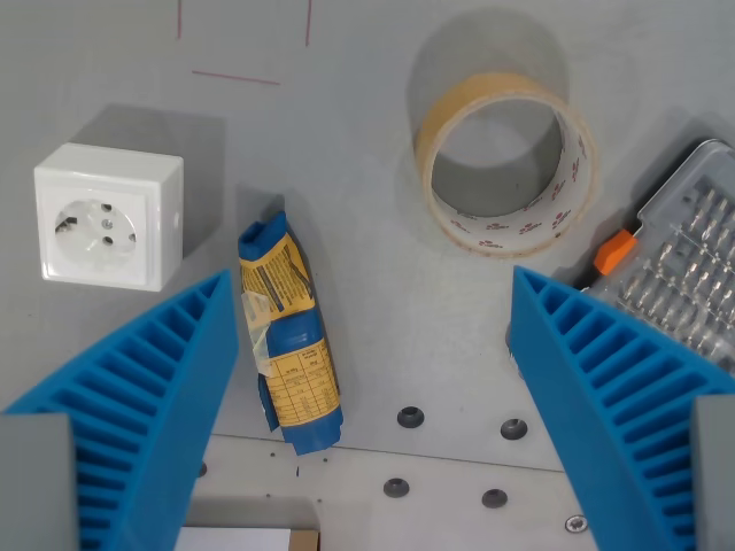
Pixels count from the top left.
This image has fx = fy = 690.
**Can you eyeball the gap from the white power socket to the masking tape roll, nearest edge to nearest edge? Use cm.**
12.4

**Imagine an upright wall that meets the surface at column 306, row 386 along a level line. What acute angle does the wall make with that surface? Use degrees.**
79

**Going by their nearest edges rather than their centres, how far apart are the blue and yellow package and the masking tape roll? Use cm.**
7.8

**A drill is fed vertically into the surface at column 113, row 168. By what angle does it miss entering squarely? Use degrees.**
85

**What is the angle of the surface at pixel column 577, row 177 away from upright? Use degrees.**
2

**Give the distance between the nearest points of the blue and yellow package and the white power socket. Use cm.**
3.5

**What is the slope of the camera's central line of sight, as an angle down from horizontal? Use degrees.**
65

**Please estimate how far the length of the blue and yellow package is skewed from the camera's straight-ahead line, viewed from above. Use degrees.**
9

